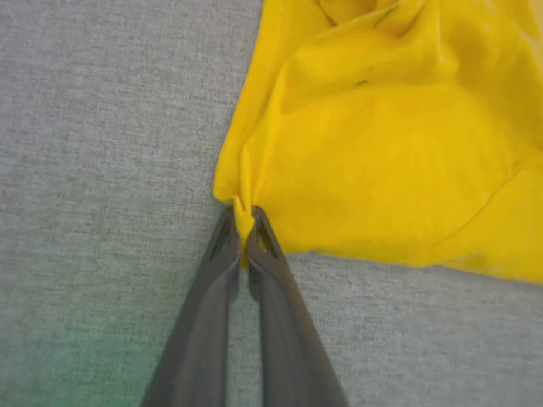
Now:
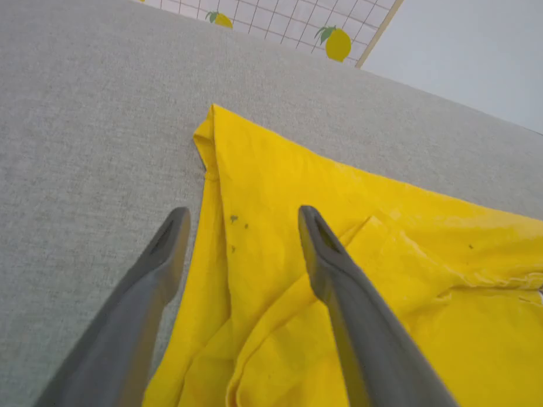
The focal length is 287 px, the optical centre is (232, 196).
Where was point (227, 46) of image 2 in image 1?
out of view
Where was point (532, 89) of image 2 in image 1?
out of view
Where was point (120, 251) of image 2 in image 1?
[93, 317]
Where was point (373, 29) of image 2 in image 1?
out of view
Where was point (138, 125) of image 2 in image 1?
[116, 53]
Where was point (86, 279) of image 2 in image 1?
[44, 367]
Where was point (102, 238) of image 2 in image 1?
[62, 295]
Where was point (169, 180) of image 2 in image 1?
[172, 171]
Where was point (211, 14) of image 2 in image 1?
out of view
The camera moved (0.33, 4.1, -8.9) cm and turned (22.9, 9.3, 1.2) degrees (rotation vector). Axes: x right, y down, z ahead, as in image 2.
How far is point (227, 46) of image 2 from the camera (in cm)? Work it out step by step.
In image 1: out of view, so can't triangulate
Depth by eye: about 31.3 cm
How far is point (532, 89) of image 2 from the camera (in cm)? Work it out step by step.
In image 1: out of view, so can't triangulate
Depth by eye: about 110.8 cm
